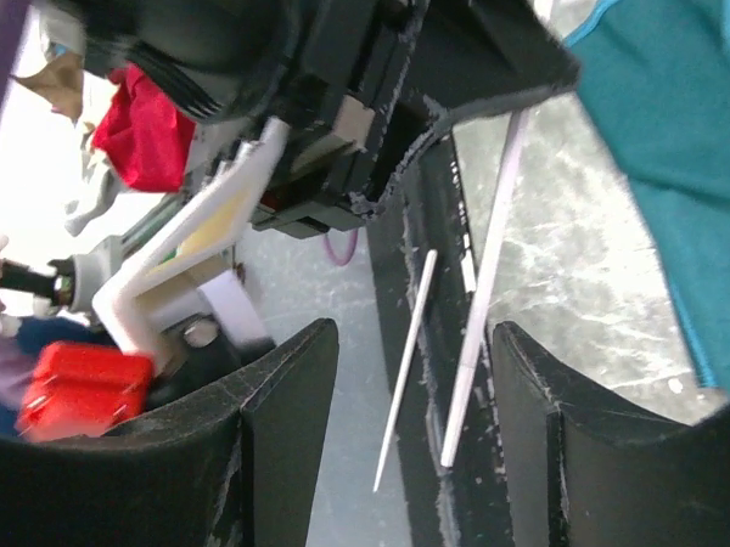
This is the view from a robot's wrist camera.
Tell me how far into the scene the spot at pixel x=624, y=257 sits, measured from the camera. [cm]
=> 32.6cm
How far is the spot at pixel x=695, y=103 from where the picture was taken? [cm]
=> 27.0cm
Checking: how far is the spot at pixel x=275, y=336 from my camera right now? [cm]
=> 64.6cm
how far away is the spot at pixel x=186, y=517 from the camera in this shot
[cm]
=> 6.4cm
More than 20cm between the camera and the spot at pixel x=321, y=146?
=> No
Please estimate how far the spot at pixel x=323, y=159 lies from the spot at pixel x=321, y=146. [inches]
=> 0.3in
